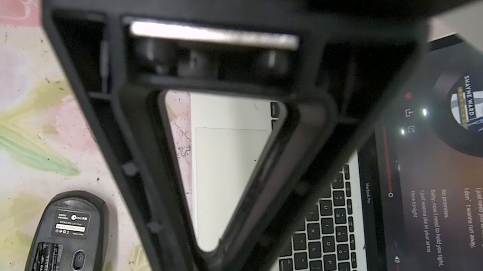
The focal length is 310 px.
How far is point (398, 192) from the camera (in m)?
0.349
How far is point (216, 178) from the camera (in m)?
0.324
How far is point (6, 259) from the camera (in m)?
0.269
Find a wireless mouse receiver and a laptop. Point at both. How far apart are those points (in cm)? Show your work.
Wireless mouse receiver: pixel (64, 265), depth ≈ 25.4 cm
Laptop: pixel (468, 246), depth ≈ 30.4 cm
Difference in the image plane ≈ 37.3 cm
Depth difference = 30.4 - 25.4 = 5.0 cm
Straight-line distance = √(difference in the image plane² + depth difference²) = √(37.3² + 5.0²) = 37.6 cm
